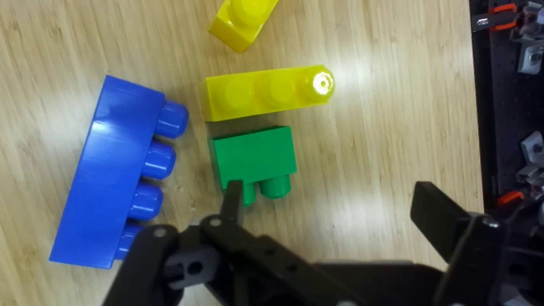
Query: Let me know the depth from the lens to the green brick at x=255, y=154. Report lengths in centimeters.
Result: ~23.5 cm.
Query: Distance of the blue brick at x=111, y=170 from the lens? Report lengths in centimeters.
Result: ~20.8 cm.
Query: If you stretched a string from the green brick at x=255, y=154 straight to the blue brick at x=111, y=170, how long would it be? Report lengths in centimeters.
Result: ~9.9 cm.
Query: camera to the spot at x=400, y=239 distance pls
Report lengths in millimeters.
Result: ~337 mm.
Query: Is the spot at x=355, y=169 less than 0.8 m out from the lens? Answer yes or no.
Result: Yes.
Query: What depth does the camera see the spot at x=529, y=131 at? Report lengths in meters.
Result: ~0.443 m.
